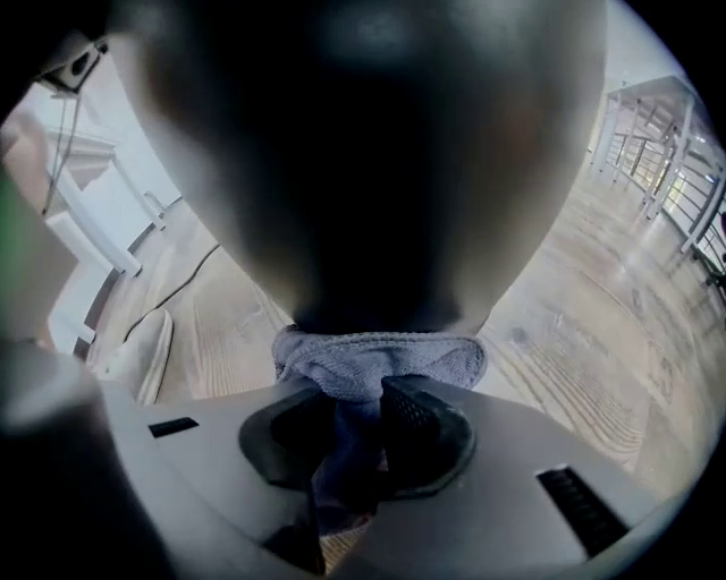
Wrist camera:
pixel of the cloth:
(379, 360)
